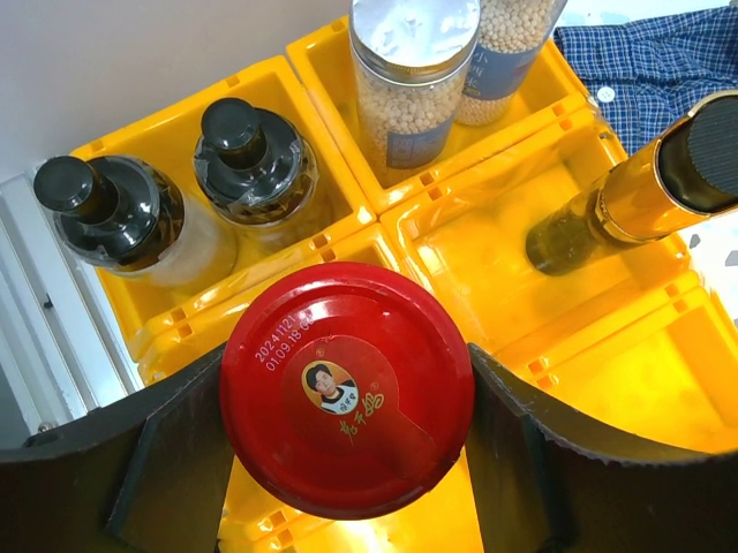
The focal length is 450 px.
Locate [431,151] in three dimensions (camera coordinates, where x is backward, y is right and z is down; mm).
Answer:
(-275, 34, -79)

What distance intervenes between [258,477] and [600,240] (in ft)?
0.668

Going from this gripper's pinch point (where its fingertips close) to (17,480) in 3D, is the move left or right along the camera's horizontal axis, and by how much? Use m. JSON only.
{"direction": "left", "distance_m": 0.033}

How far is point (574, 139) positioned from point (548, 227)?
0.191 feet

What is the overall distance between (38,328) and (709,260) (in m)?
0.495

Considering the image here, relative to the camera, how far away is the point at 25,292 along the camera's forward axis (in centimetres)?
32.7

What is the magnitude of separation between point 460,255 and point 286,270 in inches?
5.36

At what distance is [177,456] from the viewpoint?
0.093m

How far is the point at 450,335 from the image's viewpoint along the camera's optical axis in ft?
0.375

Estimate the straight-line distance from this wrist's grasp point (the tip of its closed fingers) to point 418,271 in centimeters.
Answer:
11.1

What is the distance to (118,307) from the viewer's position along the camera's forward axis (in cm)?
29.0

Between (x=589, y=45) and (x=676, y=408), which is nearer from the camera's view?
(x=676, y=408)

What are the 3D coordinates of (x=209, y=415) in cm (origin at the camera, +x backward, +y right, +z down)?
(-11.1, -4.1, 3.3)

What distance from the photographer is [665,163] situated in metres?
0.171

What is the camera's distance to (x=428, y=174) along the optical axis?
0.258 meters

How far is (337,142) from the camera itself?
0.259 m

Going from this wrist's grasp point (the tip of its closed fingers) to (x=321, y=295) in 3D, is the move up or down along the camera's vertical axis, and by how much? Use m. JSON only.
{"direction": "up", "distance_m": 0.020}

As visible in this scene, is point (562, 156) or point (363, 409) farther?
point (562, 156)

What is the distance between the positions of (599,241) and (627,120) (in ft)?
0.506

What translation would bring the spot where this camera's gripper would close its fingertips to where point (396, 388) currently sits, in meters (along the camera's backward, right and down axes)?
(0.036, 0.013, 0.003)

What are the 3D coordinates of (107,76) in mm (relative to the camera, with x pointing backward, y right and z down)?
(-290, -175, -133)

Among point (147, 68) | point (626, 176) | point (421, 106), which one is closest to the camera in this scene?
point (626, 176)

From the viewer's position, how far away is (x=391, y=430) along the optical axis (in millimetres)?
111

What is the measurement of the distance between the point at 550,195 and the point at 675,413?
0.177 metres

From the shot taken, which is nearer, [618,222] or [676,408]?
[618,222]

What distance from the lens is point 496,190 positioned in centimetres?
29.2

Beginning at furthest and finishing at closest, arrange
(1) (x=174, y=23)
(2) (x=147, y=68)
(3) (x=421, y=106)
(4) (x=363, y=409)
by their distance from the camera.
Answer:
1. (2) (x=147, y=68)
2. (1) (x=174, y=23)
3. (3) (x=421, y=106)
4. (4) (x=363, y=409)
